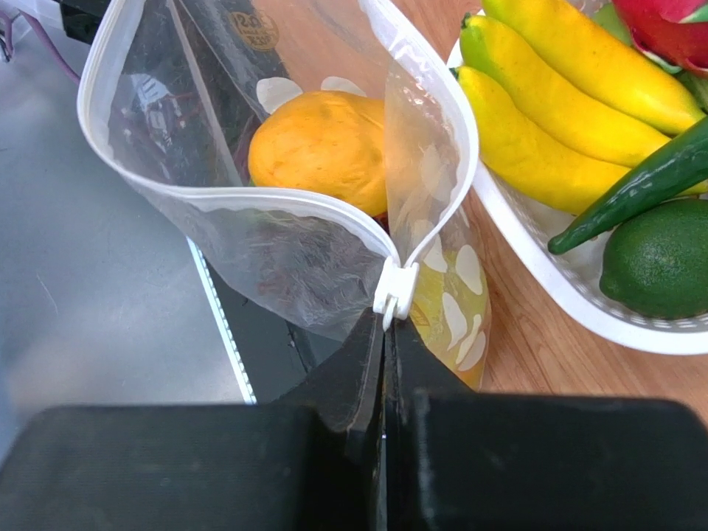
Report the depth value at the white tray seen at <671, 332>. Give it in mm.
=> 223 mm
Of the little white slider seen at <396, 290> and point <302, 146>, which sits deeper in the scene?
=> point <302, 146>
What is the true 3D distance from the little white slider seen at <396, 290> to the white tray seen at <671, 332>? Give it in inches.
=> 6.9 in
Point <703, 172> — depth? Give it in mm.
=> 244 mm
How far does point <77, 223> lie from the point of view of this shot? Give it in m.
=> 0.554 m
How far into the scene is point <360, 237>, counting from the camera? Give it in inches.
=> 5.5 in
